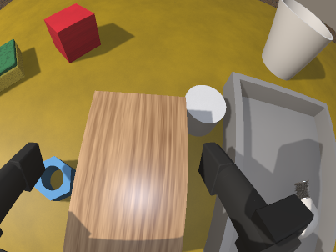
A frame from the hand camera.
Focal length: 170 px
What is the depth value of the tray @ 273,172 (cm)? Just the number.
=> 15.4
the camera and the surface at 35,106 more than 7 centimetres apart? (Y/N)
=> Y
So how far is the tray @ 273,172 from the block @ 129,187 (cm)? Just the number.
=> 14.7
Which of the block @ 129,187 or the cube @ 73,31 is the shorter distance from the camera?
=> block
